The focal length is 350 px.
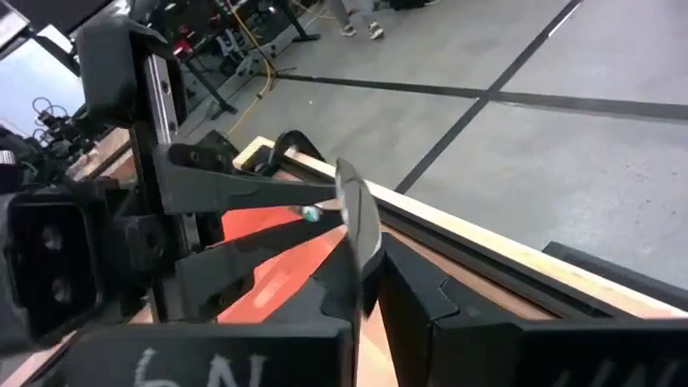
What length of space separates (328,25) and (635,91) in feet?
12.10

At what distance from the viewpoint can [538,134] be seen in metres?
1.45

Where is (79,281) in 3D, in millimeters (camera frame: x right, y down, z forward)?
(-97, 34, 128)

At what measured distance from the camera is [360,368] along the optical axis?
28.5 centimetres

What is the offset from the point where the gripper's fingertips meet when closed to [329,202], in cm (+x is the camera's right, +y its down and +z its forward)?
(-1.6, -1.3, 4.6)

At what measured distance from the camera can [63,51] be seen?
235.8 centimetres

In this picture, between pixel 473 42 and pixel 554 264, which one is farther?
pixel 473 42

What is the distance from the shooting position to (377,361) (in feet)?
0.92

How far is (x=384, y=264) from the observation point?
9.3cm

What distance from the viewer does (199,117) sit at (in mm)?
4562

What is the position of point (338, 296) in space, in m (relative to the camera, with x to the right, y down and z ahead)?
(-0.001, 0.020, 0.066)

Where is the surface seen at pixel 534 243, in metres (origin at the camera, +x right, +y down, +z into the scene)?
(0.642, 0.177, 1.153)

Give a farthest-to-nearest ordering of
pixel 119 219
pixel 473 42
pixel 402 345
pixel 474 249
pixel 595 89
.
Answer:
pixel 473 42 > pixel 595 89 > pixel 474 249 > pixel 119 219 > pixel 402 345

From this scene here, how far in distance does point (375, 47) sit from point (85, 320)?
126.75 inches

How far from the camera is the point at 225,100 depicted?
14.703 ft

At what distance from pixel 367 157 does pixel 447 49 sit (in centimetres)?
100.6

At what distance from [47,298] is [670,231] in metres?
1.33

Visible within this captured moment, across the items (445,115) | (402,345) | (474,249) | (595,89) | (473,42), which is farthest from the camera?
(473,42)

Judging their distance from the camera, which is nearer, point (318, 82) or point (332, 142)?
point (332, 142)

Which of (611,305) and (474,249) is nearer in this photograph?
(611,305)

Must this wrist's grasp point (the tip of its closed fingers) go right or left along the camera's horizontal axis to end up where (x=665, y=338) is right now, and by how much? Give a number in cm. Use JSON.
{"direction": "right", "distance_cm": 2.3}

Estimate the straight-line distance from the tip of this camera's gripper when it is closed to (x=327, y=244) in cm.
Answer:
26.1

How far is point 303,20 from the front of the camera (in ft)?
15.99

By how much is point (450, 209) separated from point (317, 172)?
3.468ft

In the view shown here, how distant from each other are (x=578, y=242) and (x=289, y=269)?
3.615 feet

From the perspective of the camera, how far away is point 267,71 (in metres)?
4.31

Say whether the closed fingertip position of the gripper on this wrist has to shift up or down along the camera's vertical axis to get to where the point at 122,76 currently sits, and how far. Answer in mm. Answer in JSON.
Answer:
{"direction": "up", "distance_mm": 63}
